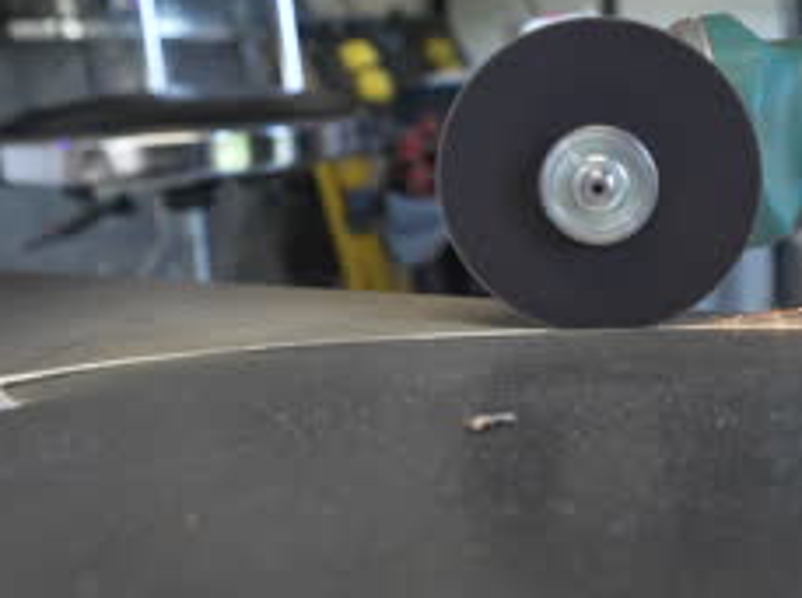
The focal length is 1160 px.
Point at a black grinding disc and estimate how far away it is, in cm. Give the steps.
Position in the image: (635, 106)
Edges: (443, 148), (758, 197)
Size in the image = sqrt((758 - 443)**2 + (197 - 148)**2) = 319 px
Physical size ~ 12.4 cm
Distance = focal length * physical size / size in the image = 1160 * 12.4 / 319 = 45.1 cm
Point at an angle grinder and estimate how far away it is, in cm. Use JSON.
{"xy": [775, 134], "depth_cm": 48.2}
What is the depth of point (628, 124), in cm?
44.8
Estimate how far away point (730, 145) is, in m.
0.45
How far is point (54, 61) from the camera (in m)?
1.53
